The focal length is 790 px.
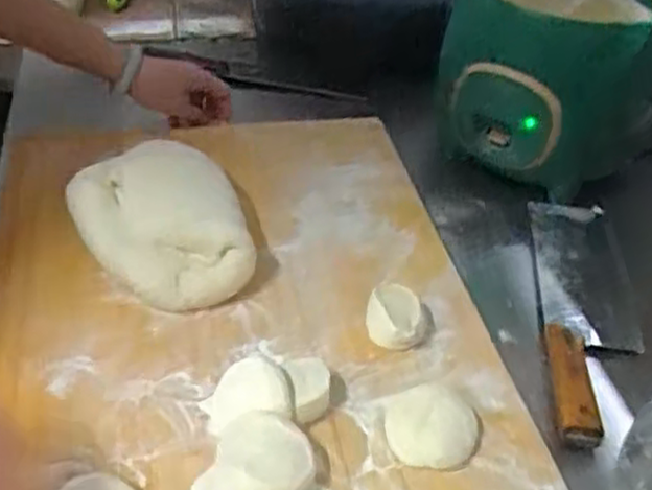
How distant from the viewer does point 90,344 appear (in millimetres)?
647

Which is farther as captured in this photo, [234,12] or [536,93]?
[234,12]

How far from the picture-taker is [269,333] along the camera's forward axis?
0.664 metres

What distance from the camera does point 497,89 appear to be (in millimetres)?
814

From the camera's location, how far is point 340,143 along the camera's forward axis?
91.4 cm

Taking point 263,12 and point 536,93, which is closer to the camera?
point 536,93

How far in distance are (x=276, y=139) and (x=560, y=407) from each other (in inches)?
17.85

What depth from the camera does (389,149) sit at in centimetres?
90.1

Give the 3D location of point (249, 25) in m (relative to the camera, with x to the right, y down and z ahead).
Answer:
(-0.112, -0.321, 1.159)

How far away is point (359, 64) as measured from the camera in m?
0.991

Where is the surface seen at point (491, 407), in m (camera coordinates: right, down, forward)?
(0.128, 0.126, 0.614)

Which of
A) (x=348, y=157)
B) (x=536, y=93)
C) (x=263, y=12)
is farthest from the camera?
(x=263, y=12)

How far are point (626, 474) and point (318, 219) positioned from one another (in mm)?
424

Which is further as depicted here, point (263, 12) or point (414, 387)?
point (263, 12)

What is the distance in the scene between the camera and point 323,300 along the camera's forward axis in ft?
2.290

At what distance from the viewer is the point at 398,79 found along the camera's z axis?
0.993 meters

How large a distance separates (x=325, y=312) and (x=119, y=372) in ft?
0.579

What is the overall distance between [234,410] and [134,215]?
0.225 metres

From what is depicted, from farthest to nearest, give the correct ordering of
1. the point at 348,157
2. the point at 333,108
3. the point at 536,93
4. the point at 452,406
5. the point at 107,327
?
the point at 333,108 → the point at 348,157 → the point at 536,93 → the point at 107,327 → the point at 452,406

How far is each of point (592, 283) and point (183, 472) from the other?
43.4 centimetres

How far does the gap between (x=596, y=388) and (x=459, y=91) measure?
36.0cm

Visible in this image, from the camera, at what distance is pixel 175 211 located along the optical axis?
697 millimetres

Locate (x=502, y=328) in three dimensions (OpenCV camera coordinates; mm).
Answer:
(160, 76, 720)
